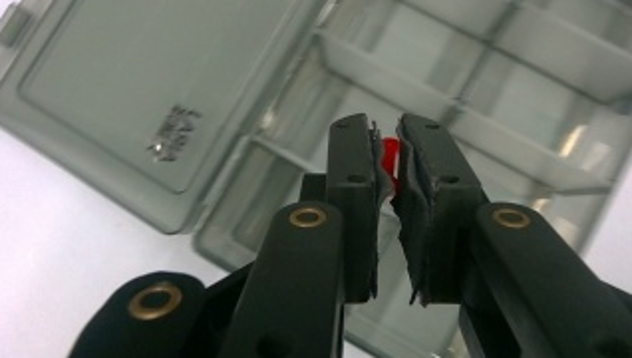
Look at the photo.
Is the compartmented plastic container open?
Yes, it is open.
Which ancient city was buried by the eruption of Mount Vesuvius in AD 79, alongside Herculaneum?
Pompeii
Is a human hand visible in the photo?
No, none is visible.
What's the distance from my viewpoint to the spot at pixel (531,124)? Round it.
Approx. 20 centimetres.
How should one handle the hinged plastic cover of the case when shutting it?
Swing it gently without forcing the hinge.
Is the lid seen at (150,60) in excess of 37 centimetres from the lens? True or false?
False.
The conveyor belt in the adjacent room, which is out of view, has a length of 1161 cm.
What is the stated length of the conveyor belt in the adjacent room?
1161 cm
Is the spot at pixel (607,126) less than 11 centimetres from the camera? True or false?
False.
